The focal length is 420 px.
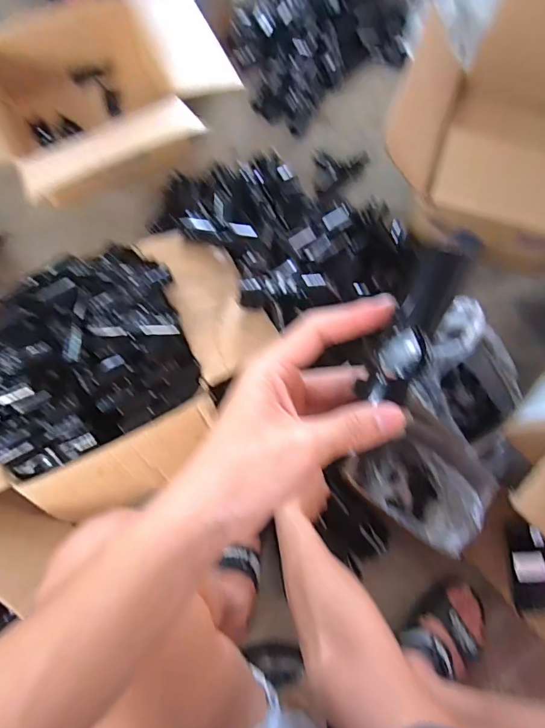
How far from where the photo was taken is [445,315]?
0.70 metres

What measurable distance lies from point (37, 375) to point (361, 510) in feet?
1.77

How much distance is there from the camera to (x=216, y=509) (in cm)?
21.3

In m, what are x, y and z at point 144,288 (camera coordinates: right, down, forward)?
(-0.195, -0.115, 0.640)

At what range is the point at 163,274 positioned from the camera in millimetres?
665

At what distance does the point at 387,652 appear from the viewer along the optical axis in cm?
36.9

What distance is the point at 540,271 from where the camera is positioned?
82.9cm

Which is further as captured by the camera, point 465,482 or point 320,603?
point 465,482

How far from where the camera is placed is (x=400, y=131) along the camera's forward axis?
0.75 meters

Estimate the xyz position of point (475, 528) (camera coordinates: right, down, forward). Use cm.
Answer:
(30.3, 24.4, 62.7)

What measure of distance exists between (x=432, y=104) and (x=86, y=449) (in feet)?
2.72

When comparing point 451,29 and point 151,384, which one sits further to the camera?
point 451,29

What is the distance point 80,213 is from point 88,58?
0.35 m

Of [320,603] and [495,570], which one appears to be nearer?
[320,603]

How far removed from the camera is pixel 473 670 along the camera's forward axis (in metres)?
0.65

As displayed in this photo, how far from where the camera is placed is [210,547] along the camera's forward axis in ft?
0.73

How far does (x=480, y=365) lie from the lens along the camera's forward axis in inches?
29.62

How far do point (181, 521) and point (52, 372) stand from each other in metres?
0.47

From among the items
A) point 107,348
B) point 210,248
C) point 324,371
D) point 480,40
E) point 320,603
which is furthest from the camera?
point 480,40

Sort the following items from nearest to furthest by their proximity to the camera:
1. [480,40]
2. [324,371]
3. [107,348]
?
1. [324,371]
2. [107,348]
3. [480,40]

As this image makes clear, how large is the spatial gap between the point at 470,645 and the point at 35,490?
2.271ft

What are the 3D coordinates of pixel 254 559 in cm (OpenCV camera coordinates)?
(-2.8, 30.0, 64.9)

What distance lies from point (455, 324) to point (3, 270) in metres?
0.81
